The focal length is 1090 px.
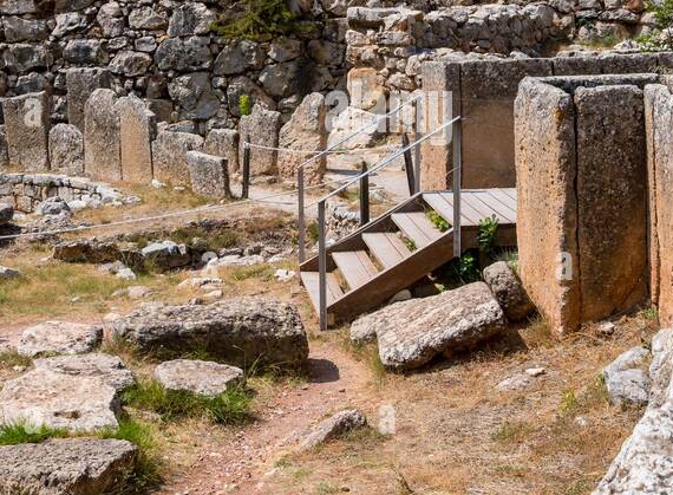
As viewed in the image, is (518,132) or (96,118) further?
(96,118)

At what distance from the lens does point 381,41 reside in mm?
16305

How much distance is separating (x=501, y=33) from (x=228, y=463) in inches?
435

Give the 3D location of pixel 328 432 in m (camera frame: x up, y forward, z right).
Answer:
(-1.11, 6.72, -0.04)

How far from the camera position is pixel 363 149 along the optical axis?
14.7 m

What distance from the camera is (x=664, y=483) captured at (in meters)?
2.43

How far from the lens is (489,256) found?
30.9 ft

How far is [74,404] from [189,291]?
167 inches

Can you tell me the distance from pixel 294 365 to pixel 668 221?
309cm

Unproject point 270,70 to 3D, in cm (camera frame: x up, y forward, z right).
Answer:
(315, 1935, -116)

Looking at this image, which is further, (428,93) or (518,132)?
(428,93)

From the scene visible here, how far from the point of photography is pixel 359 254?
413 inches

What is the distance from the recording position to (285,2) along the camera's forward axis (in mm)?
19132

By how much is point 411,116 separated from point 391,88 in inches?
99.3

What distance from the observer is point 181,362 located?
8.18 meters

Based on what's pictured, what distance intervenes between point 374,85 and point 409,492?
1134 cm

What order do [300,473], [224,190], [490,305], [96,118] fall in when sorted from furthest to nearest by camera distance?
[96,118]
[224,190]
[490,305]
[300,473]

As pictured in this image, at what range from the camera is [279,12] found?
750 inches

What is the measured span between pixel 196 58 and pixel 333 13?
2.59 metres

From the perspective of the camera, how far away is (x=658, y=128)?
23.1ft

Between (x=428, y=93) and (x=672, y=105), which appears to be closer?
(x=672, y=105)

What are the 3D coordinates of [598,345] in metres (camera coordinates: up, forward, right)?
(-0.66, 7.40, 1.77)

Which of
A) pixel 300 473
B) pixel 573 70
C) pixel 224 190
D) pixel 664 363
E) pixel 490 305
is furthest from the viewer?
pixel 224 190
